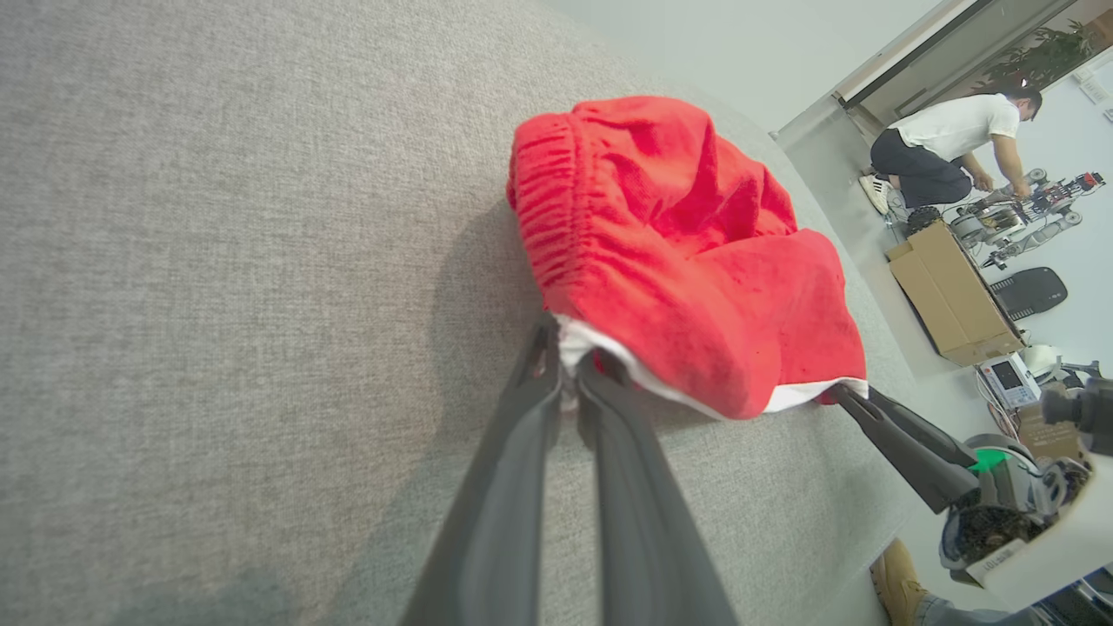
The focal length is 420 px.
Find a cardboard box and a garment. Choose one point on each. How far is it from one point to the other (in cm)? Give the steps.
Cardboard box: at (971, 331), depth ≈ 195.6 cm
Garment: at (894, 159), depth ≈ 251.7 cm
Offset across the image ≈ 101.6 cm
Depth offset = 251.7 − 195.6 = 56.1 cm
Total distance = √(offset across the image² + depth offset²) = √(101.6² + 56.1²) = 116.1 cm
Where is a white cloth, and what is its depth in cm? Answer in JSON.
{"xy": [952, 127], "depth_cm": 226.0}
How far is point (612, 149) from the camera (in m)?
0.106
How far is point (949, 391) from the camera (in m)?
1.971
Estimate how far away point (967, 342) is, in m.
1.974
